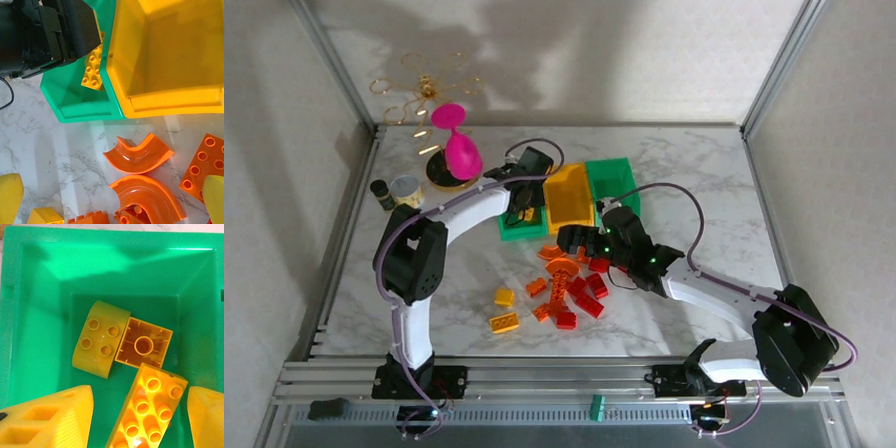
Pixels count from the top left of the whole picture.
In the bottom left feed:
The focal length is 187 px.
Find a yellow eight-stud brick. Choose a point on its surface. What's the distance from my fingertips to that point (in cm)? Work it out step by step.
Where the fingertips would meet: pixel (140, 395), depth ≈ 9.5 cm
Yellow eight-stud brick: pixel (148, 414), depth ≈ 11.8 cm
Ahead = object depth - fingertip depth = 11.8 - 9.5 = 2.3 cm
Right of the fingertips ≈ 0.6 cm
Down from the fingertips ≈ 1.9 cm
Straight-line distance = √(ahead² + right² + down²) = √(2.3² + 0.6² + 1.9²) = 3.0 cm
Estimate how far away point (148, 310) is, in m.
0.170
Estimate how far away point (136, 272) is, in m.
0.126
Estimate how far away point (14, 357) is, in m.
0.091
